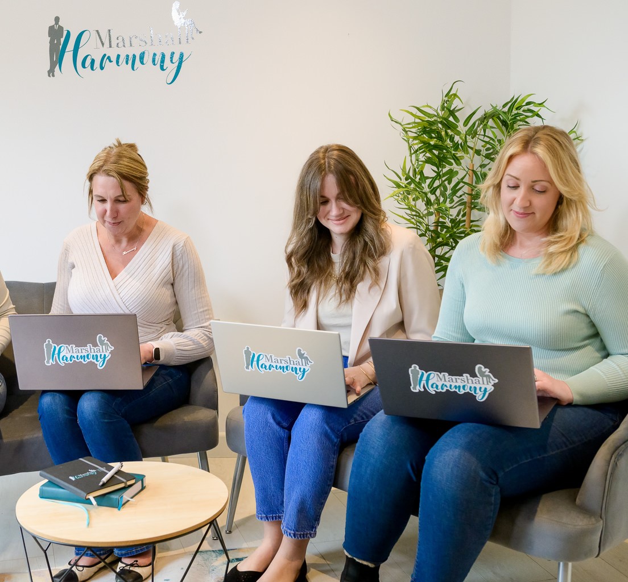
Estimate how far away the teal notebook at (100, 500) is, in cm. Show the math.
Endpoints: (39, 496), (144, 487)
Actual span ≈ 22.1 cm
Span in the image = sqrt((144 - 39)^2 + (496 - 487)^2) = 105 px
Focal length ≈ 660 px
Distance = focal length * actual span / span in the image = 660 * 22.1 / 105 = 138.9 cm
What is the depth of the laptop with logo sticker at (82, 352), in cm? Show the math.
Endpoints: (15, 368), (155, 368)
Actual span ≈ 36.8 cm
Span in the image = 155 - 15 = 140 px
Distance = focal length * actual span / span in the image = 660 * 36.8 / 140 = 173.5 cm
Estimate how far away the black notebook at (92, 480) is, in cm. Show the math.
Endpoints: (39, 473), (134, 480)
Actual span ≈ 20.2 cm
Span in the image = sqrt((134 - 39)^2 + (480 - 473)^2) = 95 px
Distance = focal length * actual span / span in the image = 660 * 20.2 / 95 = 140.3 cm
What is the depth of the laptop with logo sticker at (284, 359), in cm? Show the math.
Endpoints: (210, 322), (359, 396)
Actual span ≈ 39.2 cm
Span in the image = sqrt((359 - 210)^2 + (396 - 322)^2) = 166 px
Distance = focal length * actual span / span in the image = 660 * 39.2 / 166 = 155.9 cm
